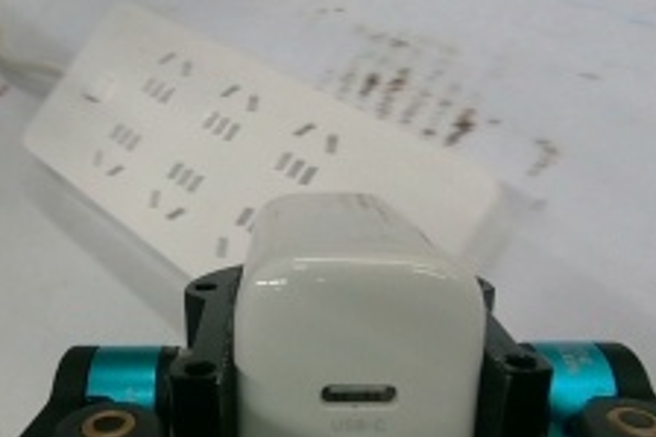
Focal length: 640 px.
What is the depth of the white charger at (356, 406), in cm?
8.0
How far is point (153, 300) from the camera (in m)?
0.281
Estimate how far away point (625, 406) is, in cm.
7.4
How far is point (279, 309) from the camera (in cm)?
7.6
